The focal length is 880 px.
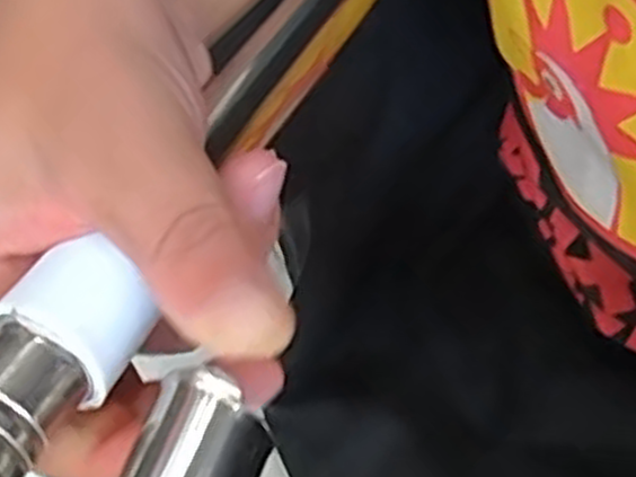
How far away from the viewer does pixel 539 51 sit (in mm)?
266

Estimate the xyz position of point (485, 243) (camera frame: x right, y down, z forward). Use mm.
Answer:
(69, 2, 386)

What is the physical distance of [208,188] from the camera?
15.4cm

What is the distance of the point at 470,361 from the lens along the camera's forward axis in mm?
376

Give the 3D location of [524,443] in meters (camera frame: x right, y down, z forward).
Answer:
(0.078, 0.079, 0.354)

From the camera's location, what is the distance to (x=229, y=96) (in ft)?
0.68

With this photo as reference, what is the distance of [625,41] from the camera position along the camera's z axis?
219 millimetres

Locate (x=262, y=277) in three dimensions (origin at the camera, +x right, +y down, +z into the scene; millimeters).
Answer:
(-10, 7, 149)

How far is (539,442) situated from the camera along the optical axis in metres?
0.35

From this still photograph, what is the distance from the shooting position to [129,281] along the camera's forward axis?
162mm

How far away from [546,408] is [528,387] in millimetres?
11

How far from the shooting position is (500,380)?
36.8cm

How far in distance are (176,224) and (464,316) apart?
250mm

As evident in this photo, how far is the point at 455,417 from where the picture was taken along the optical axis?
1.214 ft
